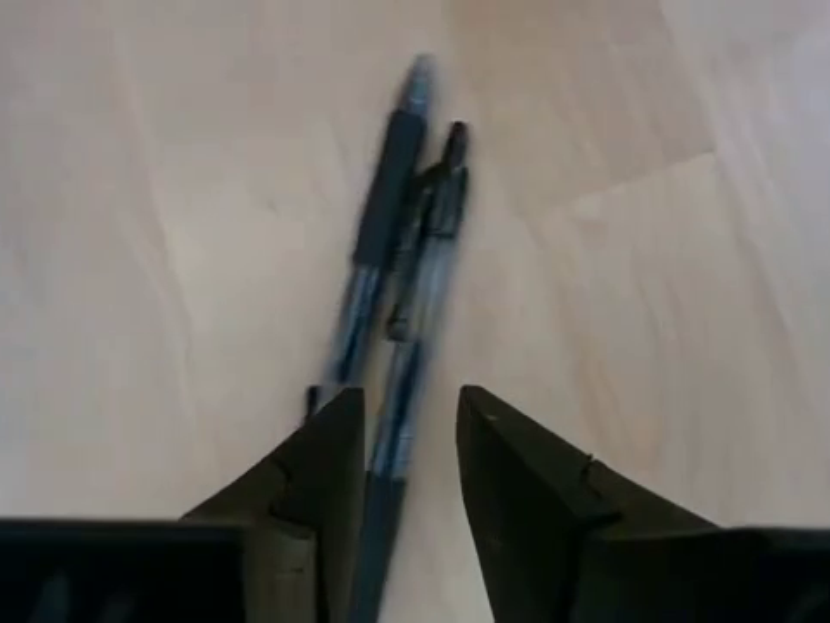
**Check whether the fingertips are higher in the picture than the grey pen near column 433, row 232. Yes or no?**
No.

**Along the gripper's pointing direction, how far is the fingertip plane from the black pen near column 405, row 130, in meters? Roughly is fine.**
About 0.05 m.

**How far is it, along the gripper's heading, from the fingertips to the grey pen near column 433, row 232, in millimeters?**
About 44 mm.

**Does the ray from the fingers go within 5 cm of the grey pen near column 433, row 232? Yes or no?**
Yes.

